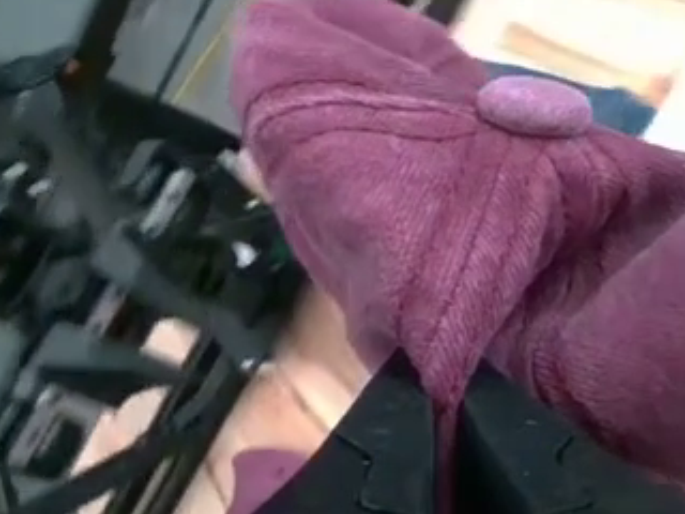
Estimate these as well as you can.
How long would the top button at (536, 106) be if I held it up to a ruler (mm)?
21 mm
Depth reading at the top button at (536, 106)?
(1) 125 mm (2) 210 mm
1
